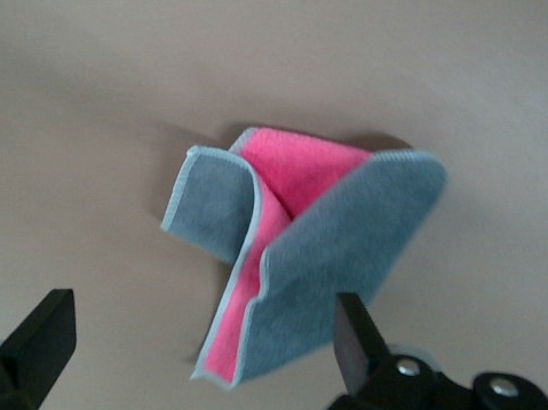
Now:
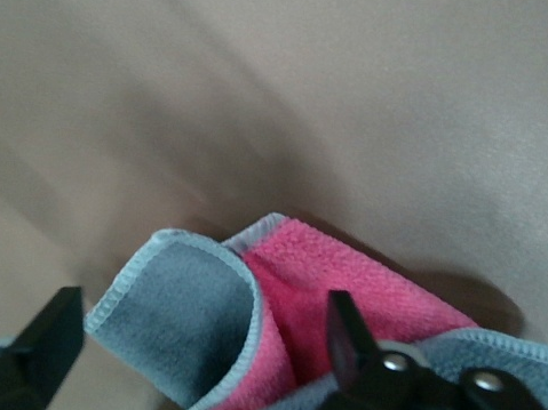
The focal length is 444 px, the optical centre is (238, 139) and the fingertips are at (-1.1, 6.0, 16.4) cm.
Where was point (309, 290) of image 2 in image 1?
[282, 163]
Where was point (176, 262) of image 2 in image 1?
[204, 169]
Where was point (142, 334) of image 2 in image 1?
[197, 220]
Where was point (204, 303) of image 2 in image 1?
[227, 192]
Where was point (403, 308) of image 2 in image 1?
[336, 158]
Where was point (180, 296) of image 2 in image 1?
[212, 191]
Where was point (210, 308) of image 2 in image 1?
[231, 194]
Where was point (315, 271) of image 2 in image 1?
[282, 151]
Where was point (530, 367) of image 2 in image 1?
[407, 164]
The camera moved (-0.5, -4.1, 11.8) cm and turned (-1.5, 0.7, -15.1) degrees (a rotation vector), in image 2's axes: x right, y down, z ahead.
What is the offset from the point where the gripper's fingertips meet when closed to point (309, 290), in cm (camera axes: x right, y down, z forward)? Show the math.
Match in image 1: (282, 163)
Lens distortion: small
With the camera's turn undone = (282, 163) rotated by (1.5, -0.7, 15.1) degrees = (270, 161)
Disparity in y = 161 − 290 = -129 px
Pixels from centre = 161 − 139 = 22 px
Depth = (focal length × move down − pixels from centre × move ahead) / disparity = (444 × (-4.1) − 22 × 11.8) / (-129) = (-1820.4 − 259.6) / (-129) = -2080 / (-129) = 16.1 cm
Right of the camera = (x − centre x) × depth / focal length = (309 − 238) × 16.1 / 444 = 2.6 cm
Down from the camera = (y − centre y) × depth / focal length = (290 − 139) × 16.1 / 444 = 5.5 cm
Offset = (right, down, depth) − fingertips = (2.6, 5.5, 16.1) − (-1.1, 6.0, 16.4) = (3.7, -0.5, -0.3) cm
Between the fingers? maybe
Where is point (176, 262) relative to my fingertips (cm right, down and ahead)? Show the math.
Match in image 1: (204, 169)
Lens distortion: small
With the camera's turn undone = (204, 169) rotated by (1.5, -0.7, 15.1) degrees = (194, 147)
Disparity in y = 147 − 262 = -115 px
Pixels from centre = 147 − 139 = 8 px
Depth = (focal length × move down − pixels from centre × move ahead) / disparity = (444 × (-4.1) − 8 × 11.8) / (-115) = (-1820.4 − 94.4) / (-115) = -1914.8 / (-115) = 16.7 cm
Right of the camera = (x − centre x) × depth / focal length = (176 − 238) × 16.7 / 444 = -2.3 cm
Down from the camera = (y − centre y) × depth / focal length = (262 − 139) × 16.7 / 444 = 4.6 cm
Offset = (right, down, depth) − fingertips = (-2.3, 4.6, 16.7) − (-1.1, 6.0, 16.4) = (-1.2, -1.4, 0.3) cm
Between the fingers? maybe
